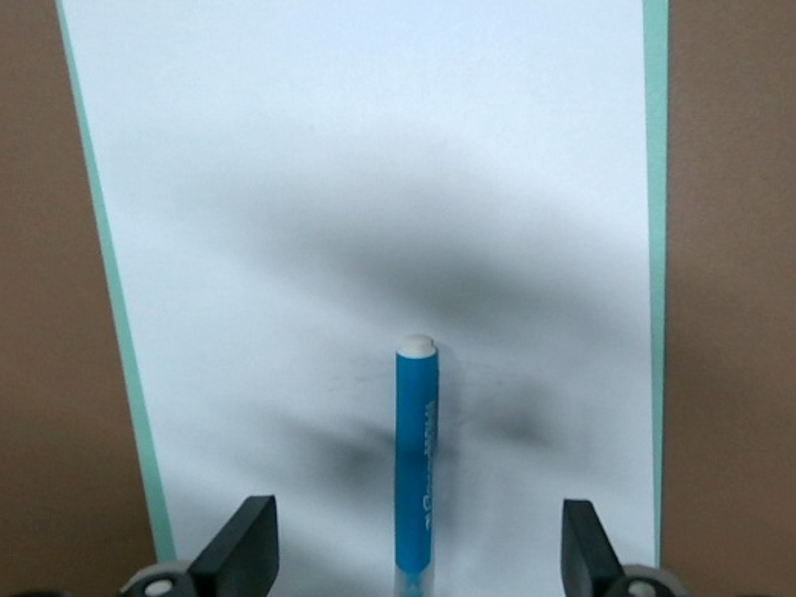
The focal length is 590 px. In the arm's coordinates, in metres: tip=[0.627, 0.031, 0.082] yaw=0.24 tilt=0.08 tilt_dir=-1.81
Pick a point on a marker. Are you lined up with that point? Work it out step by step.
Marker: at (414, 458)
Spot straight below the gripper: (441, 423)
Offset right in the picture ~ -0.010 m
Offset up in the picture ~ -0.012 m
Picture right, in the arm's axes = (cos(yaw), sin(yaw)) = (cos(0.24), sin(0.24)) = (0.971, 0.238)
Picture up, in the arm's axes = (-sin(yaw), cos(yaw)) = (-0.238, 0.971)
Move = offset right * picture right + offset up * picture up = -0.010 * (0.971, 0.238) + (-0.012) * (-0.238, 0.971) = (-0.007, -0.014) m
Target = tip + move = (0.627, 0.031) + (-0.007, -0.014) = (0.620, 0.017) m
Distance to move = sqrt((-0.007)**2 + (-0.014)**2) = 0.016 m
Lined up (within 0.02 m)? 0.016 < 0.02, so yes
